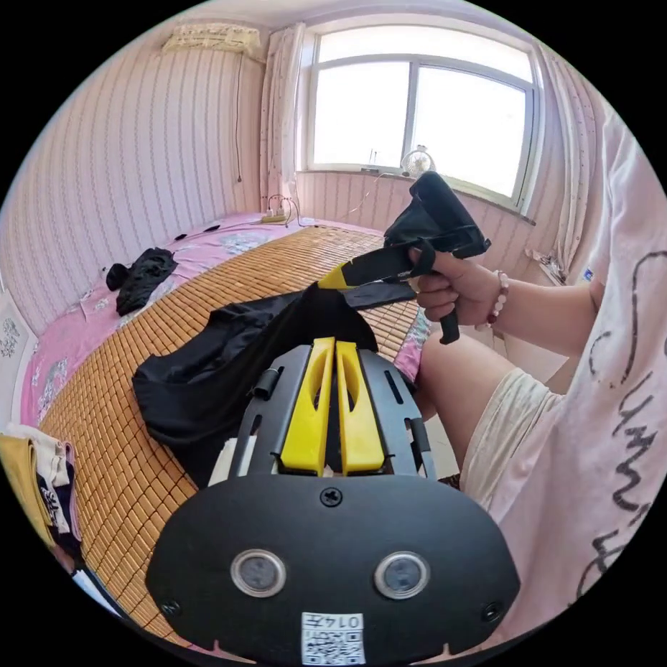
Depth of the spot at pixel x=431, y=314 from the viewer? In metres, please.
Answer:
0.22
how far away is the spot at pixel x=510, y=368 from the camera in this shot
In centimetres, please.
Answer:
27
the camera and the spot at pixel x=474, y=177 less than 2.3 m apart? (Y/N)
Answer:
Y
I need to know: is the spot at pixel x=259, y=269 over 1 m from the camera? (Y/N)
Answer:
N
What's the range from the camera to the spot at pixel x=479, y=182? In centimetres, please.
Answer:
105
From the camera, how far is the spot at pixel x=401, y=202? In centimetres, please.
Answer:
134
